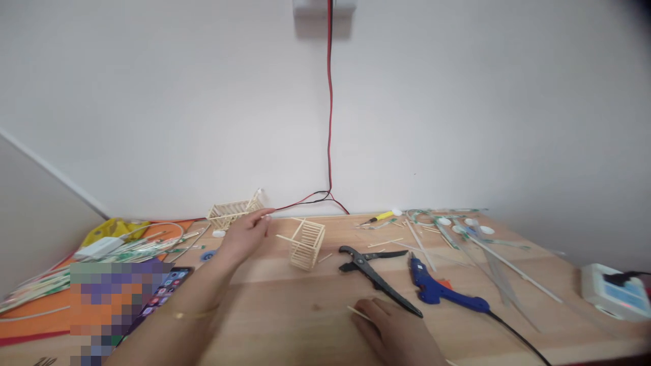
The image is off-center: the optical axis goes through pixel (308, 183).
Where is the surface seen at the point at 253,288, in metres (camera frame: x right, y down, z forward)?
(-0.112, 0.283, 0.327)

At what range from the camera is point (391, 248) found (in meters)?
0.418

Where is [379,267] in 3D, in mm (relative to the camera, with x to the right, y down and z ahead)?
(159, 255, 365)

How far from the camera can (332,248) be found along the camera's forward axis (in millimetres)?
422

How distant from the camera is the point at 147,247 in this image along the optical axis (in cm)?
40.6

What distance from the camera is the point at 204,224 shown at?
0.495 meters

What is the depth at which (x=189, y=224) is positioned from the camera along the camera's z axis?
1.630 ft

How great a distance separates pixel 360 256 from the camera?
0.381m

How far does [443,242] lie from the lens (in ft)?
1.433

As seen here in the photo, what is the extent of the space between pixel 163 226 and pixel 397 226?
0.703 m

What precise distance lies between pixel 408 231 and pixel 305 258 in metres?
0.336

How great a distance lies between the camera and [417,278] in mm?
336

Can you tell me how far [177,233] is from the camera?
460 mm

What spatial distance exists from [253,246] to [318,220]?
291 millimetres

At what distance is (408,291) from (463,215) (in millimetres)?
394

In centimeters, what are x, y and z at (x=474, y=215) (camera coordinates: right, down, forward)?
(54.7, 14.2, 53.3)

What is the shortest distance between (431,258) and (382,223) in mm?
150
